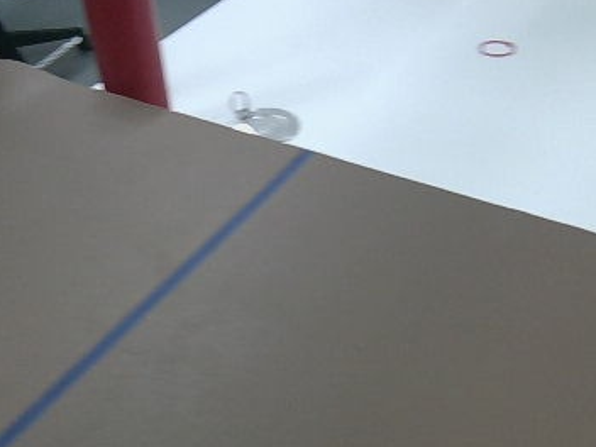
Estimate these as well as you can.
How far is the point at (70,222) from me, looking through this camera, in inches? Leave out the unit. 22.9
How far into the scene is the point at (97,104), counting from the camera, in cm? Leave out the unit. 71.5
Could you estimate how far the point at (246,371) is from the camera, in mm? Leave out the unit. 454
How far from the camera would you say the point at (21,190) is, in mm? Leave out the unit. 622
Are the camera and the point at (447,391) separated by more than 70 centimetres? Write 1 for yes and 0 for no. 0
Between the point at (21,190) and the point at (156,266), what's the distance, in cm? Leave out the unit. 16.4
